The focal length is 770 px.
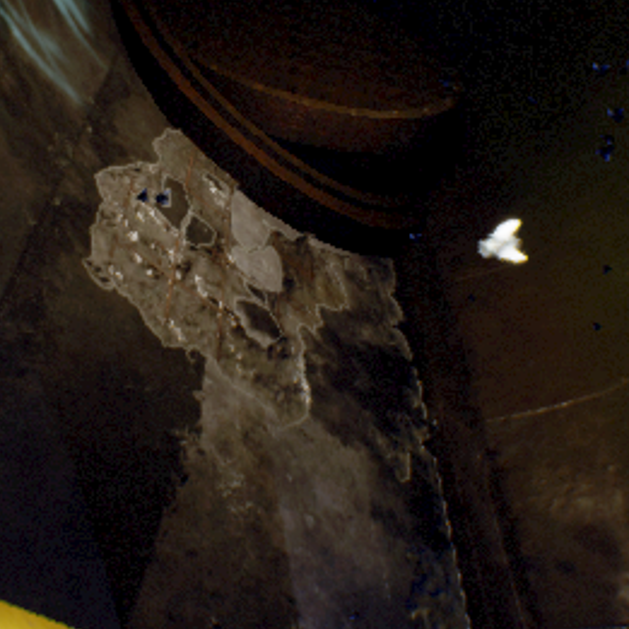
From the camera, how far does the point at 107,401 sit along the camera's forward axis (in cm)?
290

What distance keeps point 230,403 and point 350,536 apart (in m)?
0.76

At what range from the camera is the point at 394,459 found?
420cm

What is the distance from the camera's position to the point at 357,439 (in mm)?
4057

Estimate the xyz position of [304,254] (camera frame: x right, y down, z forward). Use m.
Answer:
(-0.09, -0.40, 4.88)

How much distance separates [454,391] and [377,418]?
2.58ft

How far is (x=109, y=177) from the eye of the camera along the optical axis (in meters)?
3.71

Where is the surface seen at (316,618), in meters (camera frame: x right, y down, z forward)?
(-0.03, 1.15, 3.27)

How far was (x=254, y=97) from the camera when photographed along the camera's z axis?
466 centimetres

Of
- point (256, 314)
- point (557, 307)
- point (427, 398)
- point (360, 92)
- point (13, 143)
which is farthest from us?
point (360, 92)

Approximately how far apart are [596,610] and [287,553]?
4.79 feet

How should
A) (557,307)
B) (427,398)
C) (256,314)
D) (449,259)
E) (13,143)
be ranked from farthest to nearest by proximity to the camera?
(449,259), (557,307), (427,398), (256,314), (13,143)

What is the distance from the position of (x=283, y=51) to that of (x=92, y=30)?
5.50 ft

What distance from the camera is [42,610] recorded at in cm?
252

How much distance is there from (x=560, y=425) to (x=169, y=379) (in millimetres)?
2310

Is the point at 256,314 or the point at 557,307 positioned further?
the point at 557,307

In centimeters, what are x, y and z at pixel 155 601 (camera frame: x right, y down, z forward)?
(-58, 98, 281)

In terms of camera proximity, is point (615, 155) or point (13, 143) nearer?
point (13, 143)

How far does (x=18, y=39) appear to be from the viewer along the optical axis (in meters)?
3.39

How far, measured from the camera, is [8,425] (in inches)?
101

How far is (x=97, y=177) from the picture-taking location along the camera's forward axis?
3.62 meters

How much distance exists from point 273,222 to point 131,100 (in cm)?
117

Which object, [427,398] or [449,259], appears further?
[449,259]
